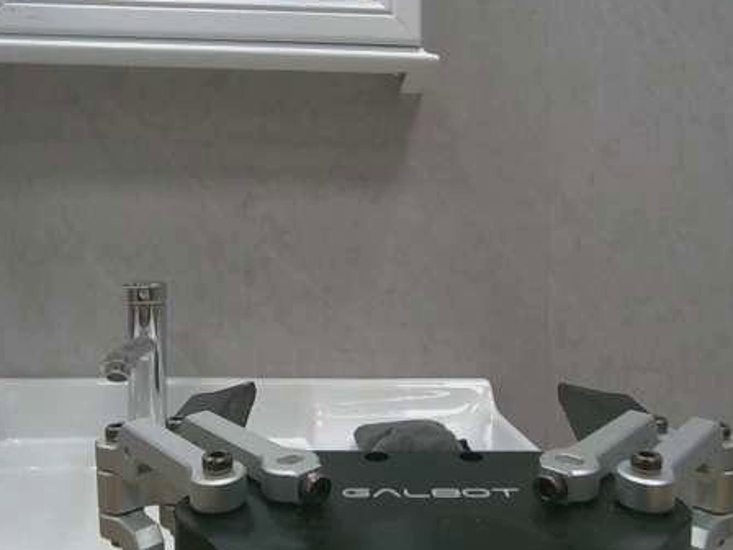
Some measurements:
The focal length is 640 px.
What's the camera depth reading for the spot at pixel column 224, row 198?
approximately 78.4 centimetres
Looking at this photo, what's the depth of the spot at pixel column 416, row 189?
approximately 79.6 centimetres
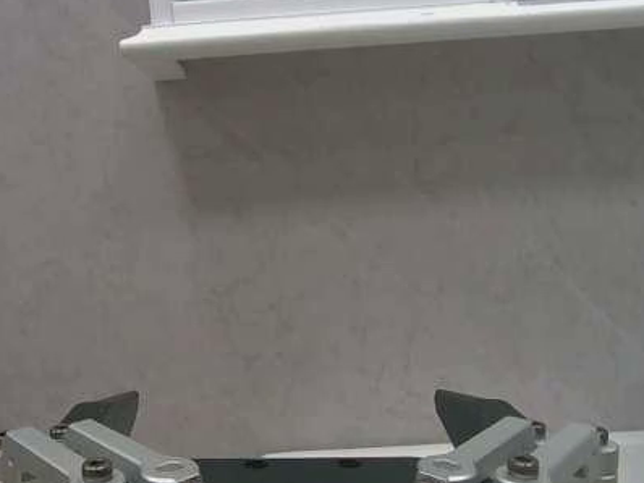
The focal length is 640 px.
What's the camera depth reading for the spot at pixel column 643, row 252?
approximately 61.7 centimetres
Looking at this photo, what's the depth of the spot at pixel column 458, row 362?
approximately 61.5 centimetres
